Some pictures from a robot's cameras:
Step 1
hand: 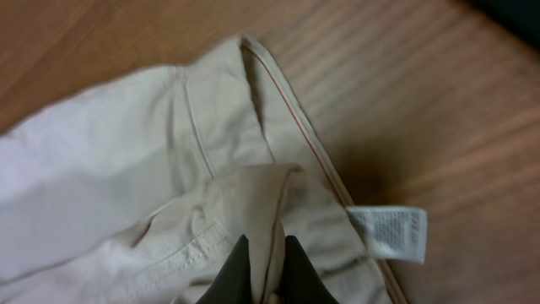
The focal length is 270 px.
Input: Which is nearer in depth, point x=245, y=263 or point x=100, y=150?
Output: point x=245, y=263
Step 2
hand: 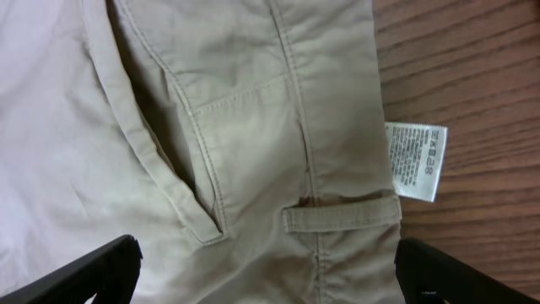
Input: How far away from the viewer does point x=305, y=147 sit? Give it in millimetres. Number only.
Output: 165
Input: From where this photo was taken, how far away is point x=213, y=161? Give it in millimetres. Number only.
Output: 171
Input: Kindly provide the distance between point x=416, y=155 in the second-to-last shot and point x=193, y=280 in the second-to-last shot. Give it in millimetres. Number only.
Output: 167
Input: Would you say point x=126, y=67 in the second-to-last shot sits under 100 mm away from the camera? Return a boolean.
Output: False
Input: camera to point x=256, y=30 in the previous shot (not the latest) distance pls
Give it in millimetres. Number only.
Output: 179
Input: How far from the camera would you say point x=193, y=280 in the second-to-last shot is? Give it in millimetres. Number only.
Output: 189
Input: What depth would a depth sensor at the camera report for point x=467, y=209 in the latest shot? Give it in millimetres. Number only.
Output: 159
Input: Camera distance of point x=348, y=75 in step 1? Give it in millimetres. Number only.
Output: 167
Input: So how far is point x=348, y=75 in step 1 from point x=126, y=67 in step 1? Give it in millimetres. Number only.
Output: 160
